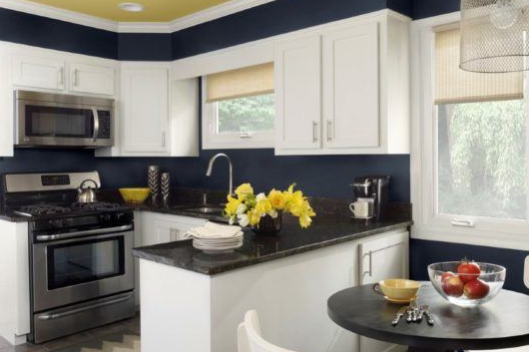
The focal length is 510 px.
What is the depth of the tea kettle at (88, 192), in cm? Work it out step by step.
Edge pixels: (88, 178), (88, 203)
Real span: about 20.8 cm
Span in pixels = 203 - 178 = 25 px
Distance = focal length * real span / span in pixels = 510 * 20.8 / 25 = 424.3 cm
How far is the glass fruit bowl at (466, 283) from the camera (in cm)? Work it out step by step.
Edge pixels: (428, 276), (505, 276)
Real span: about 28.3 cm
Span in pixels = 505 - 428 = 77 px
Distance = focal length * real span / span in pixels = 510 * 28.3 / 77 = 187.4 cm
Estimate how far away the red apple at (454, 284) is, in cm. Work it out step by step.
Edge pixels: (452, 273), (452, 296)
Real span: about 8.6 cm
Span in pixels = 296 - 273 = 23 px
Distance = focal length * real span / span in pixels = 510 * 8.6 / 23 = 190.7 cm
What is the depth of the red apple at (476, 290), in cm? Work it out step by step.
Edge pixels: (464, 289), (489, 289)
Real span: about 9.2 cm
Span in pixels = 489 - 464 = 25 px
Distance = focal length * real span / span in pixels = 510 * 9.2 / 25 = 187.7 cm
